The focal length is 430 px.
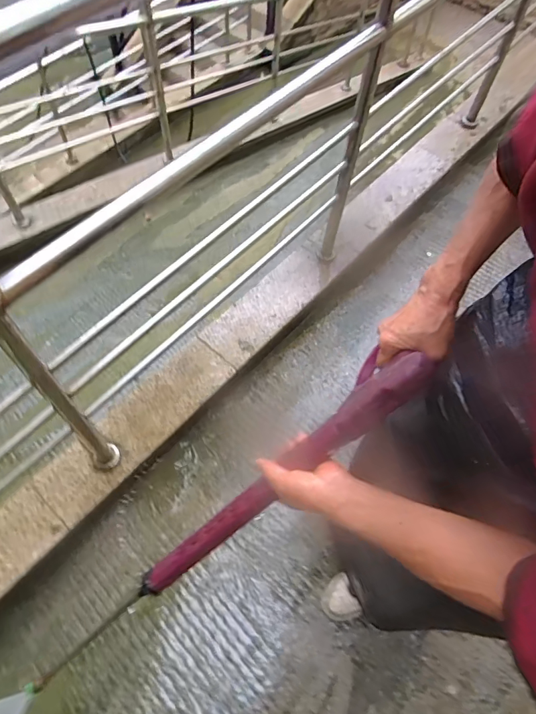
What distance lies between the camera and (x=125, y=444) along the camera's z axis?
114.7cm

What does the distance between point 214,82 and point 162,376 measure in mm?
2072

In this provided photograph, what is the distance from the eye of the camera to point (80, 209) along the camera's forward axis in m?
2.107

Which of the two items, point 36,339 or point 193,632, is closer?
point 193,632

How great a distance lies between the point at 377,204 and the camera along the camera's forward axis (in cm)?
157.9

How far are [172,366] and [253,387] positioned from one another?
0.863ft

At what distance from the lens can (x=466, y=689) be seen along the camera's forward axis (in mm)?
976

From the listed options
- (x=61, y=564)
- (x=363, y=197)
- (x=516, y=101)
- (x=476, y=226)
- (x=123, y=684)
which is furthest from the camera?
(x=516, y=101)

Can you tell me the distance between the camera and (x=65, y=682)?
1009 millimetres

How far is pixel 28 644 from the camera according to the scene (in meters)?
1.057

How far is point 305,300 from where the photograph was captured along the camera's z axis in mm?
1382

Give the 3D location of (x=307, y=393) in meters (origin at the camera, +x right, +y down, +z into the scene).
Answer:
(0.125, 0.114, 1.339)

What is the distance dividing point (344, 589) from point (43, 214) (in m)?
2.002

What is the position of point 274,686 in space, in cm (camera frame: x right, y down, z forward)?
(1.5, 77.0, 98.3)

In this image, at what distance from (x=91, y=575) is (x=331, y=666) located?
65.0 cm

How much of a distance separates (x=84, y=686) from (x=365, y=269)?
1576 mm

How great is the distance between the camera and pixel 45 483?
110.8 cm

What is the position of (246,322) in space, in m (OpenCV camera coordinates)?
(-0.065, -0.106, 1.335)

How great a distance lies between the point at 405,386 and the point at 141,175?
88.26 inches

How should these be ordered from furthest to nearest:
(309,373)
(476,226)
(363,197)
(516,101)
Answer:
(516,101) → (363,197) → (309,373) → (476,226)

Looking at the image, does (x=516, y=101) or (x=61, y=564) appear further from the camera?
(x=516, y=101)

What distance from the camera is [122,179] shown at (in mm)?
2165
